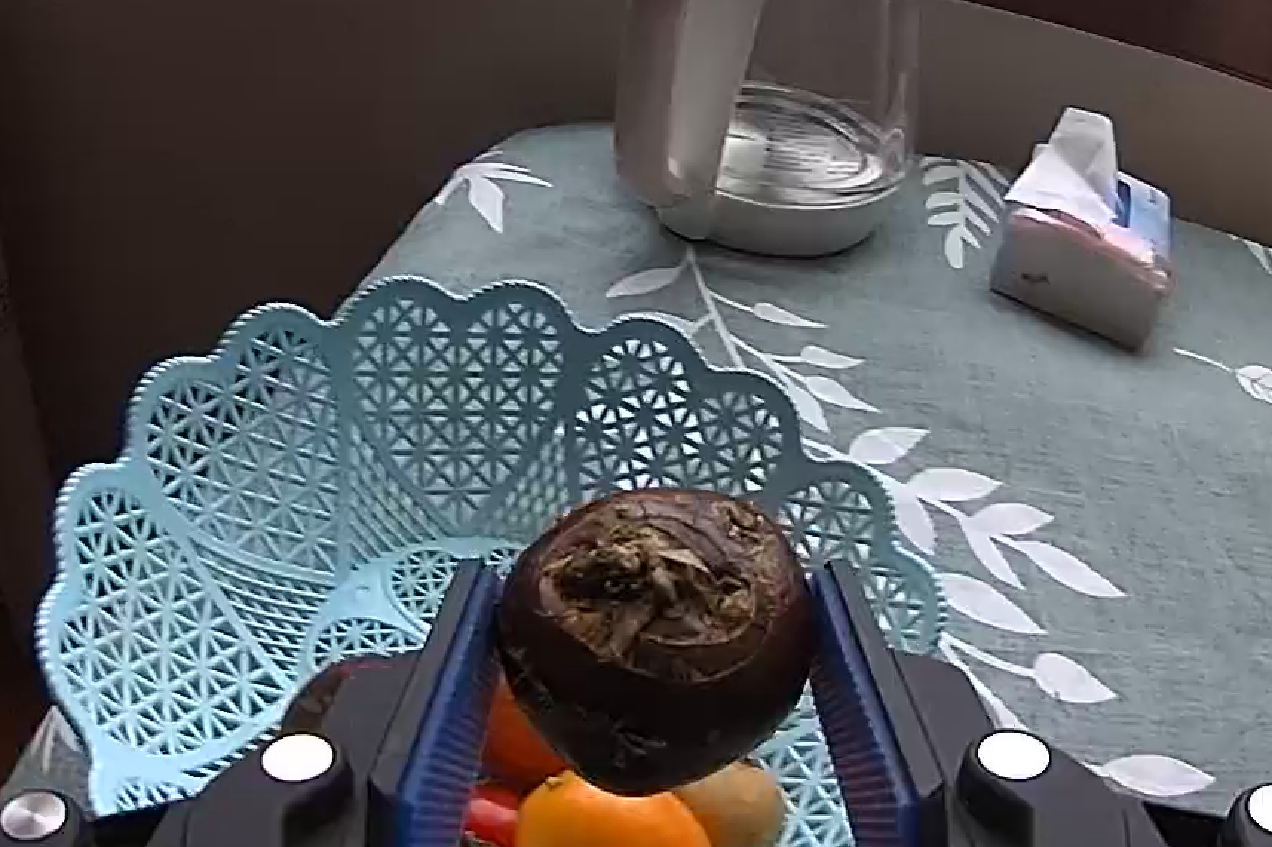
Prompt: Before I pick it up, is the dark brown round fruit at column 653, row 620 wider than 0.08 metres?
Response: No.

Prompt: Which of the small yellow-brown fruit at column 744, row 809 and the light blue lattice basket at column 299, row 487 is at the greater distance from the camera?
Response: The light blue lattice basket.

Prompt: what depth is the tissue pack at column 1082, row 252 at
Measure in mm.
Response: 423 millimetres.

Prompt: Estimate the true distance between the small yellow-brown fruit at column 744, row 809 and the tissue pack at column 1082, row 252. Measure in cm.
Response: 34.8 centimetres.

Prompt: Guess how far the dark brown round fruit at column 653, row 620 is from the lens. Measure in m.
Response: 0.104 metres.

